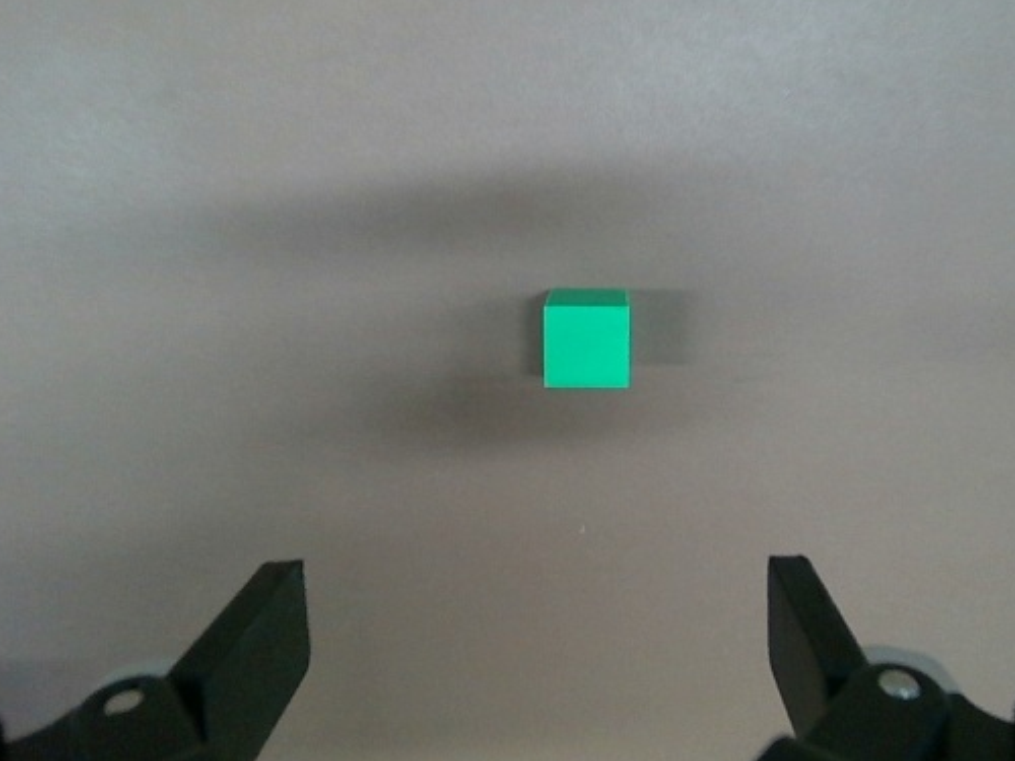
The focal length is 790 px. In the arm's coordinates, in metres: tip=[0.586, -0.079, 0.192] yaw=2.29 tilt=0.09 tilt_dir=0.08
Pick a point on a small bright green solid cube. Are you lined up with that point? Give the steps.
Small bright green solid cube: at (587, 321)
Spot straight below the gripper: (581, 353)
Gap right in the image ≈ 0.003 m
Gap up in the image ≈ 0.014 m
Image right, in the arm's axes = (cos(yaw), sin(yaw)) = (cos(2.29), sin(2.29)) = (-0.659, 0.752)
Image up, in the arm's axes = (-sin(yaw), cos(yaw)) = (-0.752, -0.659)
Move = gap right × image right + gap up × image up = 0.003 × (-0.659, 0.752) + 0.014 × (-0.752, -0.659) = (-0.013, -0.007) m
Goal = tip + move = (0.586, -0.079) + (-0.013, -0.007) = (0.573, -0.086) m
Distance to move = √((-0.013)² + (-0.007)²) = 0.015 m
Lined up (within 0.02 m)? 0.015 < 0.02, so yes
